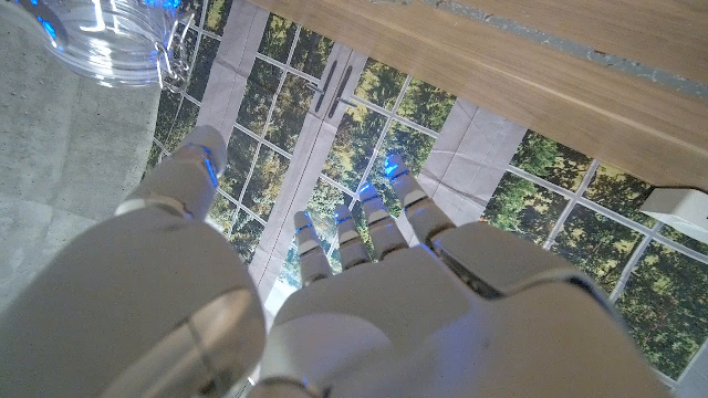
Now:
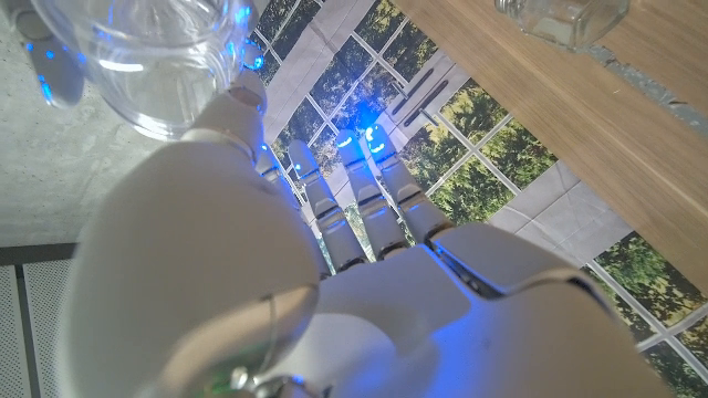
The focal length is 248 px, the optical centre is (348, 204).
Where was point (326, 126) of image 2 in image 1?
[262, 145]
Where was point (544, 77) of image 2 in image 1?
[412, 33]
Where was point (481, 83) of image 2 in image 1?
[378, 58]
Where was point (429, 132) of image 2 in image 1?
[352, 114]
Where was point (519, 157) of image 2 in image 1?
[428, 107]
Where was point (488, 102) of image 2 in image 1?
[389, 71]
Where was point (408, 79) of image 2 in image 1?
[319, 76]
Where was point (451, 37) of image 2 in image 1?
[341, 29]
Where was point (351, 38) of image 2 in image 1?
[257, 59]
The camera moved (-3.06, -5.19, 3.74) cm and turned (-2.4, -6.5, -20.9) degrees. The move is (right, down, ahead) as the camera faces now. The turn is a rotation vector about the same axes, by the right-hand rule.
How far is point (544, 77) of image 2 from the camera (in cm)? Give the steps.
Same point in image 1: (412, 33)
Lens distortion: small, but non-square pixels can throw off triangulation
Depth by eye ≈ 33.6 cm
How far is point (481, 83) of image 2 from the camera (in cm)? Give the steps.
Same point in image 1: (378, 58)
Lens distortion: small, but non-square pixels can throw off triangulation
Depth by eye ≈ 51.7 cm
